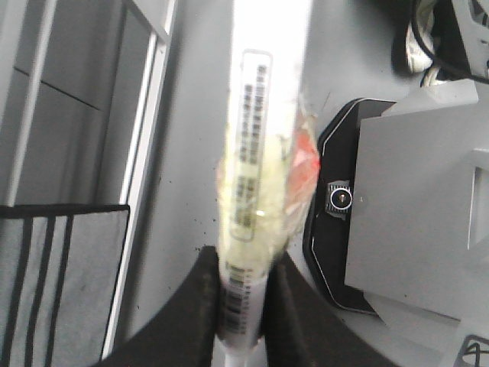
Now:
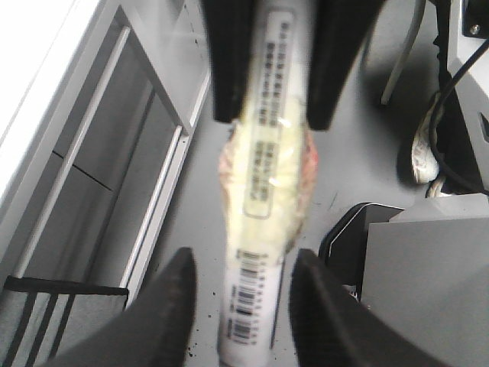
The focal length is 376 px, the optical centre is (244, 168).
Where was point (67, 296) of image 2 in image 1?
[65, 217]
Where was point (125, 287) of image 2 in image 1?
[125, 202]
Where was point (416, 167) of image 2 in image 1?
[410, 56]
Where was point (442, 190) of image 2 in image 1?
[437, 78]
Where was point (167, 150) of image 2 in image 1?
[145, 62]
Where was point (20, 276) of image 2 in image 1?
[11, 204]
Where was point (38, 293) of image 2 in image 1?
[34, 218]
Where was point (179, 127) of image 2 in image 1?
[153, 35]
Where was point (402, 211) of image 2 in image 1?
[394, 103]
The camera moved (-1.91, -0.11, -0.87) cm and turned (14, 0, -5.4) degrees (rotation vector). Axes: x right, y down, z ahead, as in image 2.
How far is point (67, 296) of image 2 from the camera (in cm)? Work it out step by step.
Same point in image 1: (65, 217)
Lens distortion: small
Without the rotation = (65, 217) rotated by (-14, 0, 5.4) degrees = (46, 297)
Shift in x = 46 - 67 = -21 px
Pixels from centre = 46 - 244 = -198 px
Depth = (focal length * move right - pixels from centre * move ahead) / shift = (376 * (-1.91) - (-198) * (-0.87)) / (-21) = (-718.16 - 172.26) / (-21) = -890.42 / (-21) = 42.4 cm
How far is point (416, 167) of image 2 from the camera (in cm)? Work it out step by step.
Same point in image 1: (410, 56)
Lens distortion: small
Without the rotation = (410, 56) rotated by (-14, 0, 5.4) degrees = (409, 166)
Shift in x = 409 - 416 = -7 px, too small to triangulate
Estimated depth ≈ 92.3 cm
